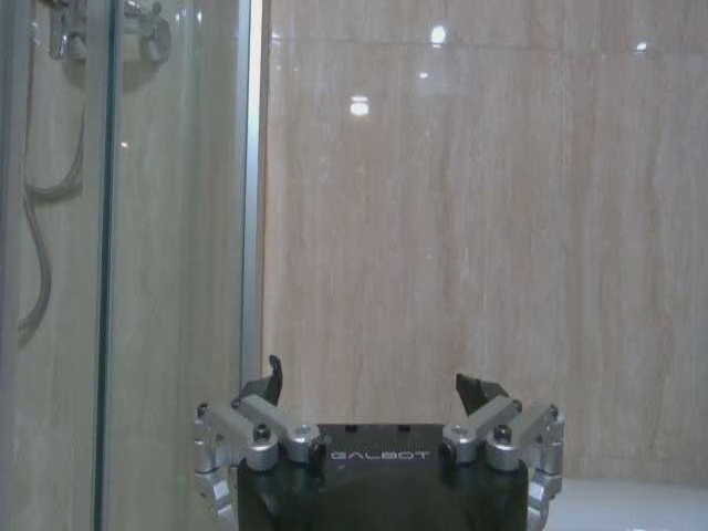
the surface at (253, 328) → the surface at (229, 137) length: 0.241m.
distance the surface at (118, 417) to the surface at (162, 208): 0.164m.
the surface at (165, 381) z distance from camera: 0.396m.
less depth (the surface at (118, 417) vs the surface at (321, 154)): The surface at (118, 417).
